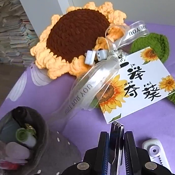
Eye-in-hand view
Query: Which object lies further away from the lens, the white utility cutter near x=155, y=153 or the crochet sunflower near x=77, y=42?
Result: crochet sunflower
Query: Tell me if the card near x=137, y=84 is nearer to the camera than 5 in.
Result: no
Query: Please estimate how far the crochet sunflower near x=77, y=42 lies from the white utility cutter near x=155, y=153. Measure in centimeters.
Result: 22
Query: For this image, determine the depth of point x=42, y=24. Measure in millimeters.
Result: 719
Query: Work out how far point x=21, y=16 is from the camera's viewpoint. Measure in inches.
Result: 34
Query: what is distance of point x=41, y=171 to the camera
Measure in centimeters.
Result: 12
